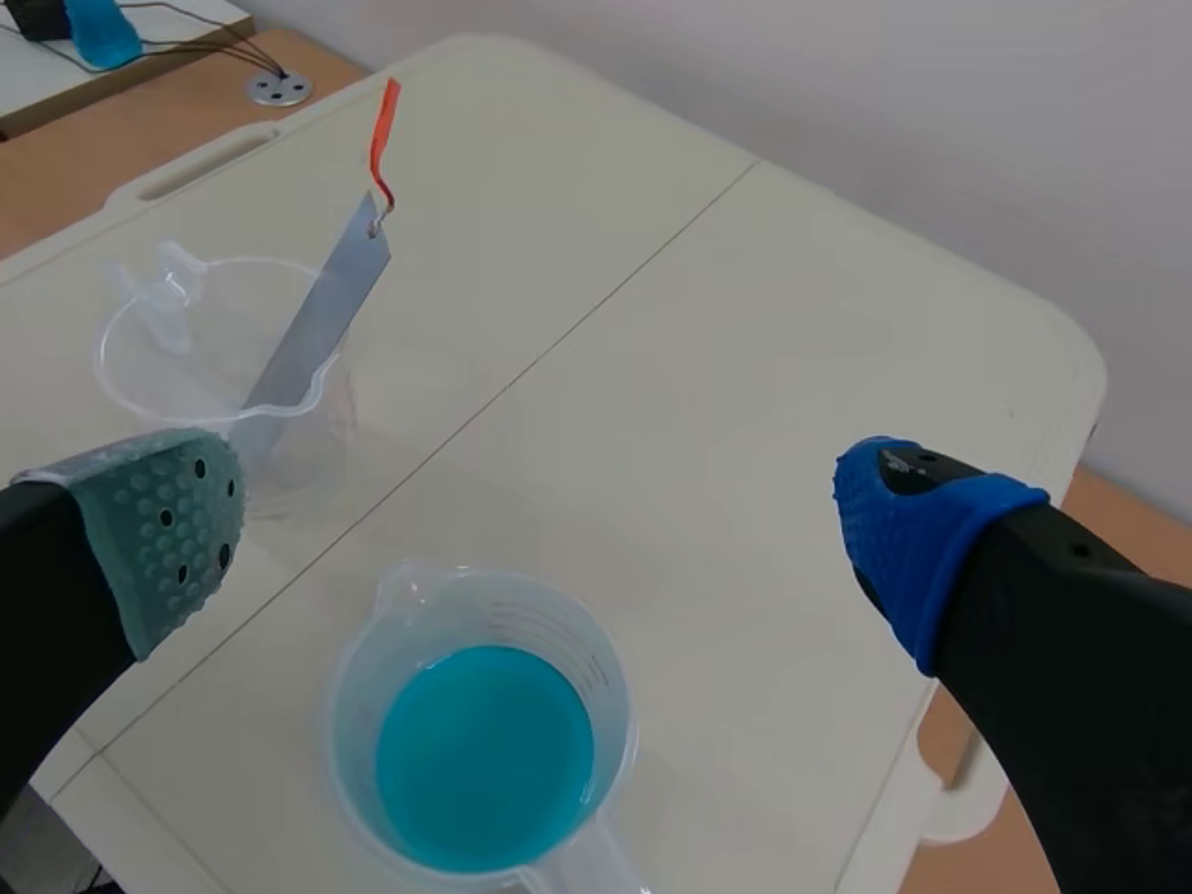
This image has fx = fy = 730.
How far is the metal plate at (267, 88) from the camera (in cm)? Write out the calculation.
Real size ≈ 7.7 cm
Opposite edges: (246, 88), (311, 88)
Size in pixels = 311 - 246 = 65 px
Depth = focal length · real size / size in pixels = 730 · 7.7 / 65 = 86.5 cm
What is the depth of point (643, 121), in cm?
54.5
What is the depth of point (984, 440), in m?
0.412
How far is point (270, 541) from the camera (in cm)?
33.5
